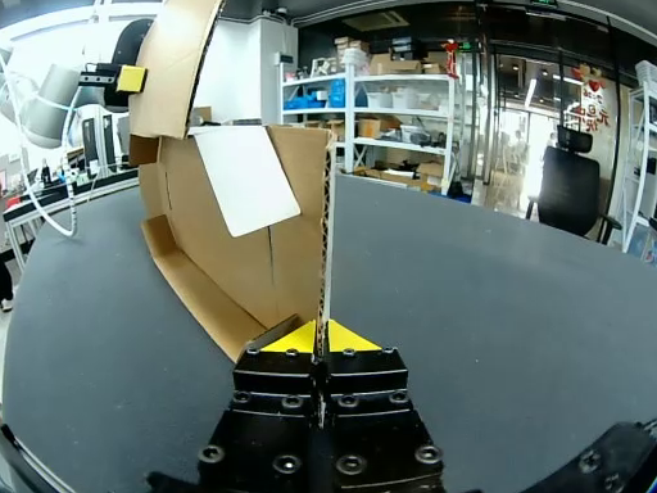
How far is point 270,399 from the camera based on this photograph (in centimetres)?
7.1

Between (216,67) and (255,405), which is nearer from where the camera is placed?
(255,405)

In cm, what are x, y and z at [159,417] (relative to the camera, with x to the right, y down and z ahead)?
(-9.2, 9.8, 10.6)

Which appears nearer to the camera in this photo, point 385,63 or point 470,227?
point 470,227

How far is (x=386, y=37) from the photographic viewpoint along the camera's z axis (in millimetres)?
3240

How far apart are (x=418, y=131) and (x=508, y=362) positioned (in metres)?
2.724

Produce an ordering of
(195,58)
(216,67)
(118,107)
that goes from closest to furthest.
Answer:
(195,58)
(118,107)
(216,67)

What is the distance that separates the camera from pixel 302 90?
10.785 ft

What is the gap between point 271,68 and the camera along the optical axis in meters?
3.127

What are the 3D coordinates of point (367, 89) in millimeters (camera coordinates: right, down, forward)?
(451, -1762, 2663)

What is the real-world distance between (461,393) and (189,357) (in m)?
0.172

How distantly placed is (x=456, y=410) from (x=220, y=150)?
6.94 inches

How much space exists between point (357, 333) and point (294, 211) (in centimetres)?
10.9

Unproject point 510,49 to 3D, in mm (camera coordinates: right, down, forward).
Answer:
(2775, -2882, 2539)

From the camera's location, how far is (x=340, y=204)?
45.0 centimetres

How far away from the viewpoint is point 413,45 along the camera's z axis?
1.953m

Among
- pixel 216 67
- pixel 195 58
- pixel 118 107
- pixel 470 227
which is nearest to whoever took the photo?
pixel 195 58

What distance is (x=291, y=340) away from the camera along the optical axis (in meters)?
0.098

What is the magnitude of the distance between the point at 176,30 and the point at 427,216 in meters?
0.404

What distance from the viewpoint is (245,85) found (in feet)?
10.509

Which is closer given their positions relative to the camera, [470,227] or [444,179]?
[470,227]

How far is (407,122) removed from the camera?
102.39 inches

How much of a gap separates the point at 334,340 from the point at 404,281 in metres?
0.160
